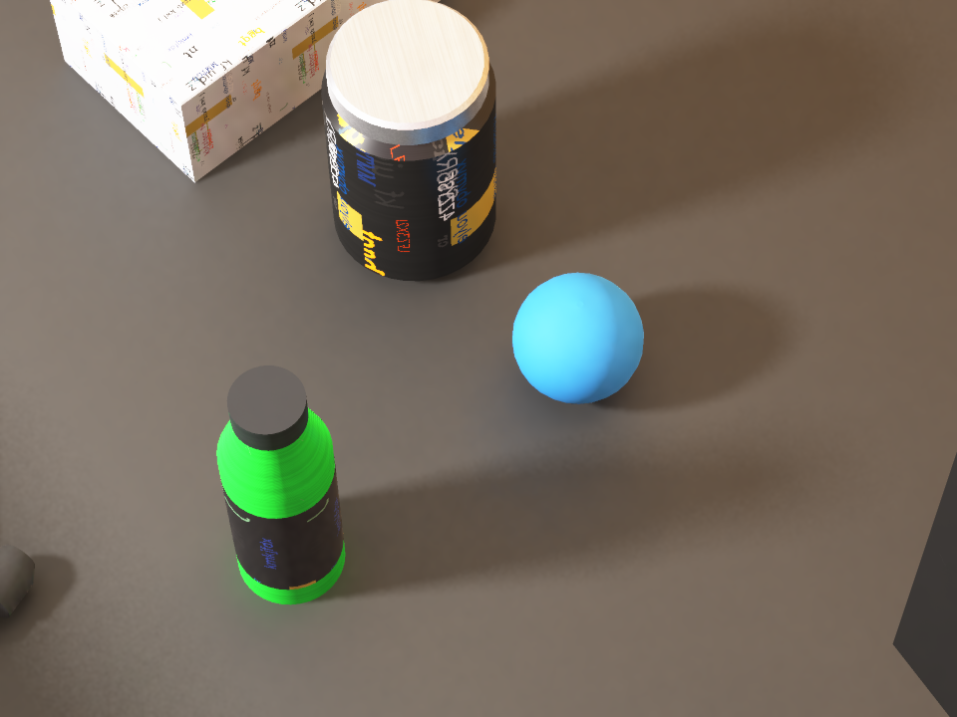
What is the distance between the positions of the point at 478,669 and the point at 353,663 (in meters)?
0.052

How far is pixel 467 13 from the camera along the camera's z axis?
1.224 meters

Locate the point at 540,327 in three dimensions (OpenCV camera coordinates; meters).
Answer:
(0.026, -0.013, 1.077)

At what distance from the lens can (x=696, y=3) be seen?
4.022 ft

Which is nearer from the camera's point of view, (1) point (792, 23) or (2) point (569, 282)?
(2) point (569, 282)

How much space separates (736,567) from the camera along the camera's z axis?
1075mm

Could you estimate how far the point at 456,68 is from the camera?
1.058 metres

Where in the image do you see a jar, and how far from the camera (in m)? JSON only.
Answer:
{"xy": [411, 138], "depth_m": 1.050}

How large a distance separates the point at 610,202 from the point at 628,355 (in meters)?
0.112

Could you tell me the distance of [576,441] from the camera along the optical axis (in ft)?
3.629

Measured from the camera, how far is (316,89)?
3.930 ft

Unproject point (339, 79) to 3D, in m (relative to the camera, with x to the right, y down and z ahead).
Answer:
(-0.058, -0.116, 1.055)

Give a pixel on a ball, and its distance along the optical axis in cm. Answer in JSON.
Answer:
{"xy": [578, 338], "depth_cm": 107.1}

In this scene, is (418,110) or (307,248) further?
(307,248)

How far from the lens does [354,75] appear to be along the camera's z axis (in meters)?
1.056

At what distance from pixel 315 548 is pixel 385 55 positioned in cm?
20.7

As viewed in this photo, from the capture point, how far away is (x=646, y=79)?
3.949 ft

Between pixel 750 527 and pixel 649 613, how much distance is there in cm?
6.0

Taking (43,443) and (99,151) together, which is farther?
(99,151)
